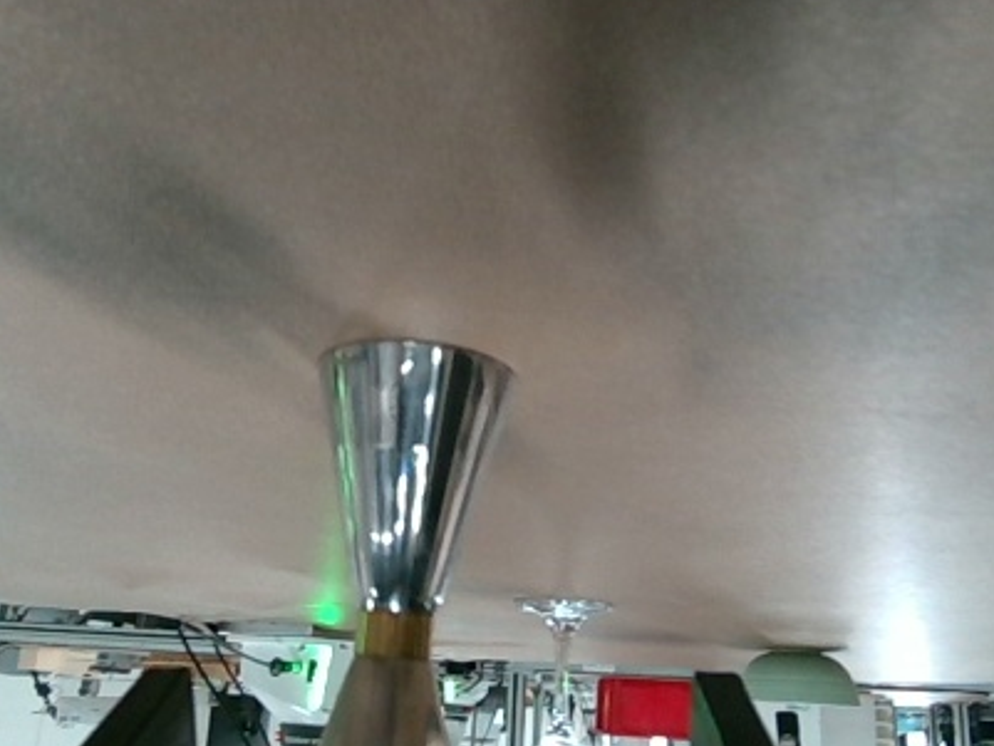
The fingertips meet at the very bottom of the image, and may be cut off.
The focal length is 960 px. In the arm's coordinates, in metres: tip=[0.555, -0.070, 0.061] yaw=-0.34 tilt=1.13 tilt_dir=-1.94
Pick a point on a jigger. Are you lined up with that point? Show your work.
Jigger: at (405, 516)
Spot straight below the gripper: (440, 738)
Error right in the picture ≈ -0.010 m
Error up in the picture ≈ -0.006 m (measured in the arm's xy plane; from this camera angle, the point appears above the landing spot)
Picture right, in the arm's axes = (cos(yaw), sin(yaw)) = (cos(-0.34), sin(-0.34)) = (0.943, -0.333)
Picture up, in the arm's axes = (-sin(yaw), cos(yaw)) = (0.333, 0.943)
Move = error right · picture right + error up · picture up = -0.010 · (0.943, -0.333) + (-0.006) · (0.333, 0.943) = (-0.011, -0.002) m
Goal = tip + move = (0.555, -0.070) + (-0.011, -0.002) = (0.544, -0.072) m
Distance to move = √((-0.011)² + (-0.002)²) = 0.011 m
Lined up (within 0.02 m)? 0.011 < 0.02, so yes
